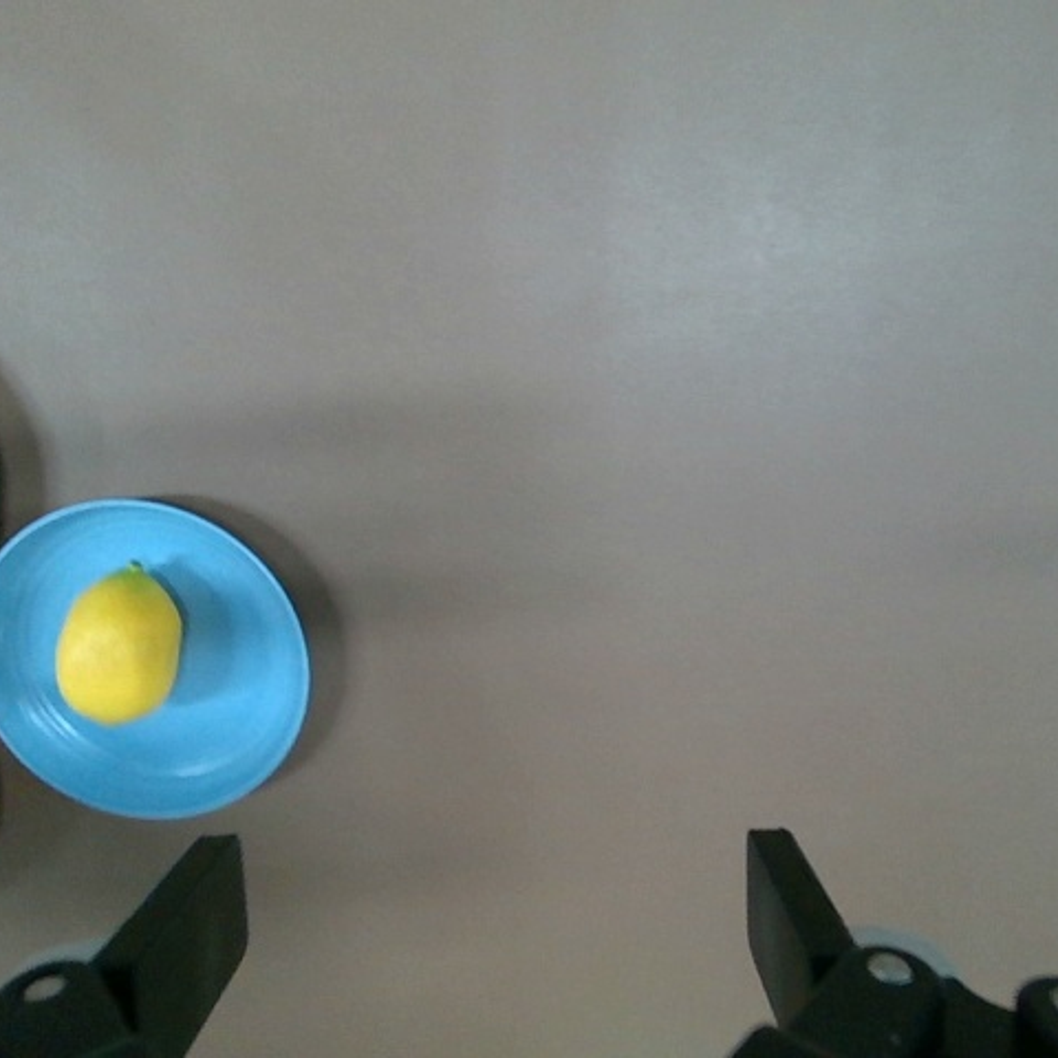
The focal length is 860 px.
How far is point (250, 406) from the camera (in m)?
0.484
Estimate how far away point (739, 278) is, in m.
0.468
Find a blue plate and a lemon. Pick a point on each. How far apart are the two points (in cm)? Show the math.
Blue plate: at (228, 726), depth ≈ 51.8 cm
Lemon: at (120, 638), depth ≈ 45.1 cm
Offset in the image plane ≈ 7.0 cm
Depth offset = 51.8 - 45.1 = 6.7 cm
Total distance = sqrt(offset in the image plane^2 + depth offset^2) = sqrt(7.0^2 + 6.7^2) = 9.7 cm
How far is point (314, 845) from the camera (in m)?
0.547
